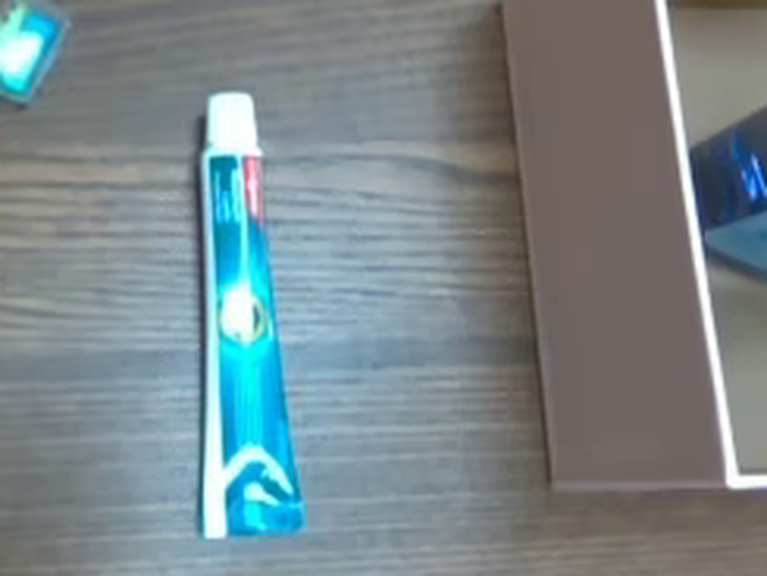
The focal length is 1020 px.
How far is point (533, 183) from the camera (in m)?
0.361
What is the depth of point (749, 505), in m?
0.359
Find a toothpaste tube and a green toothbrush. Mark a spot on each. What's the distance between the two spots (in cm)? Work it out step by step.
Toothpaste tube: at (252, 505), depth: about 32.2 cm
Green toothbrush: at (17, 54), depth: about 34.4 cm
Difference in the image plane: about 16.7 cm
Depth difference = 34.4 - 32.2 = 2.2 cm
Straight-line distance = sqrt(difference in the image plane^2 + depth difference^2) = sqrt(16.7^2 + 2.2^2) = 16.8 cm
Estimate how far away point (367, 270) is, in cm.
35.7
